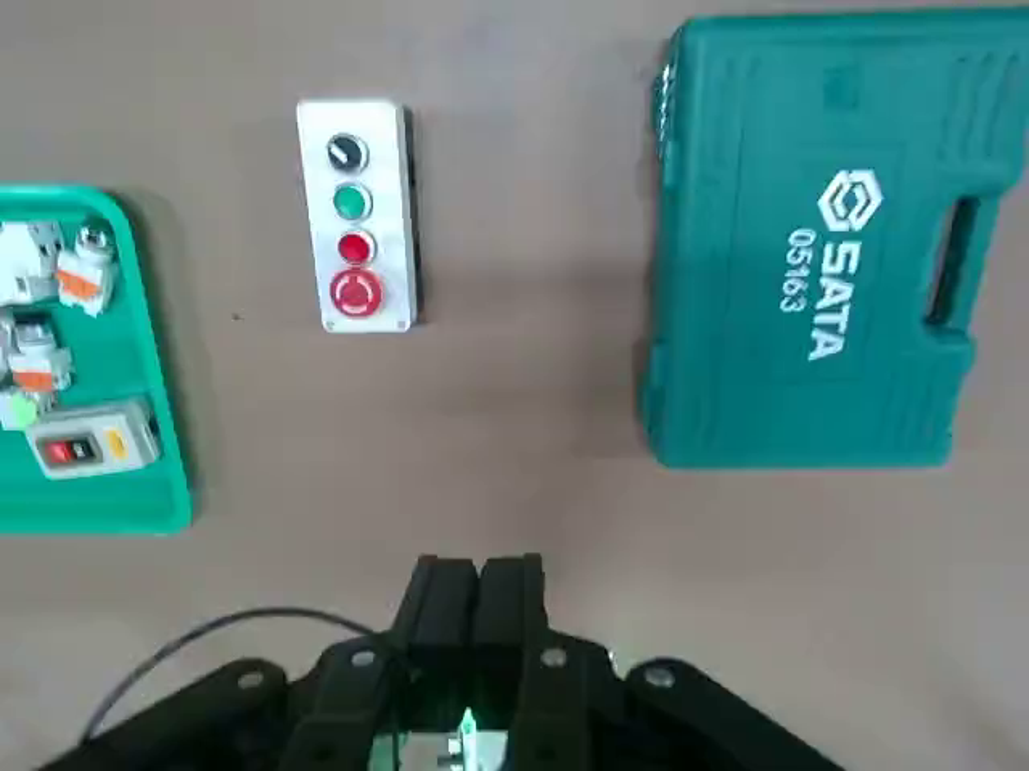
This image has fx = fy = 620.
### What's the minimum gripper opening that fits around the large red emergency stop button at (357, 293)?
3.9 cm

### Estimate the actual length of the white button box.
16.9 cm

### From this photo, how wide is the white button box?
7.8 cm

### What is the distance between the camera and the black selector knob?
43.7 cm

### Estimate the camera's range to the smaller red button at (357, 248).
46.3 cm

